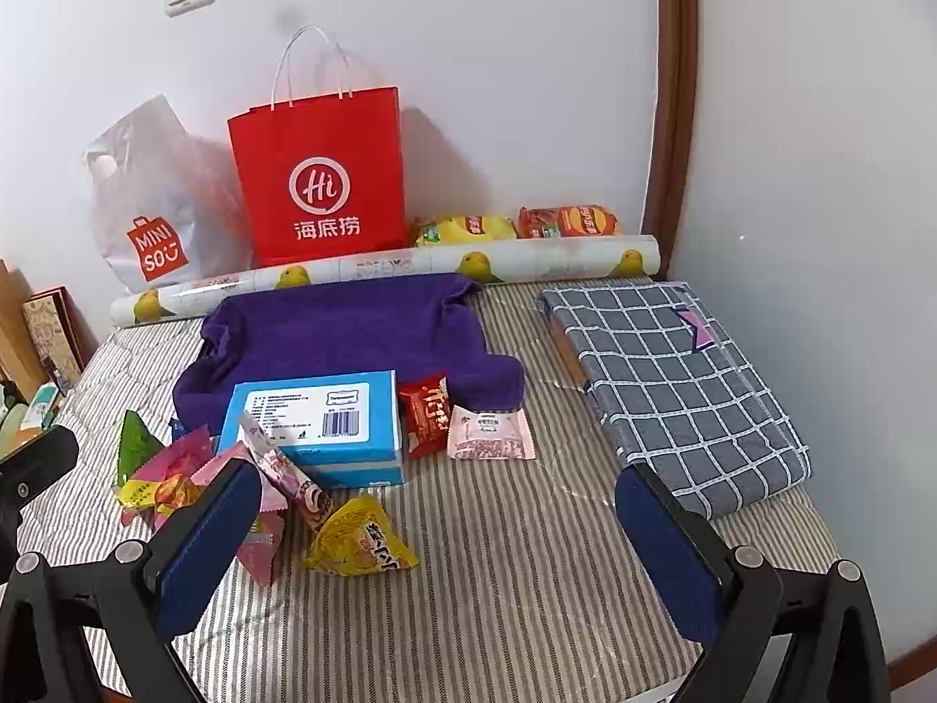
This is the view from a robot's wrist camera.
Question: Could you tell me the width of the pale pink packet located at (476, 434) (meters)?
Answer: I'd estimate 0.044 meters.

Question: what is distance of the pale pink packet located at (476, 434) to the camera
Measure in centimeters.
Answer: Its depth is about 36.9 centimeters.

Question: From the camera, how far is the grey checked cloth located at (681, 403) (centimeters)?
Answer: The depth is 37.4 centimeters.

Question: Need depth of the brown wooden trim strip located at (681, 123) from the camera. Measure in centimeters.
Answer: It's roughly 56.9 centimeters from the lens.

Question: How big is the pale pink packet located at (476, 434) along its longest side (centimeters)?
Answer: About 7.6 centimeters.

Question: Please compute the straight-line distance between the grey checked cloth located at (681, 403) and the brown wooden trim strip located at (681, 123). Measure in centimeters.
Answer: 51.7 centimeters or so.

